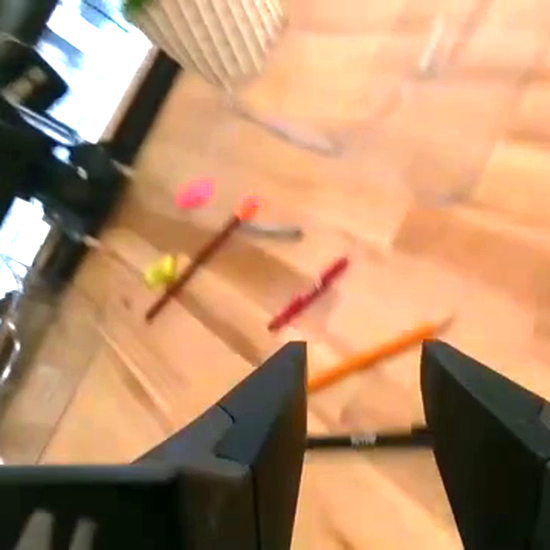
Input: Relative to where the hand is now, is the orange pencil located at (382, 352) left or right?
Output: That's right.
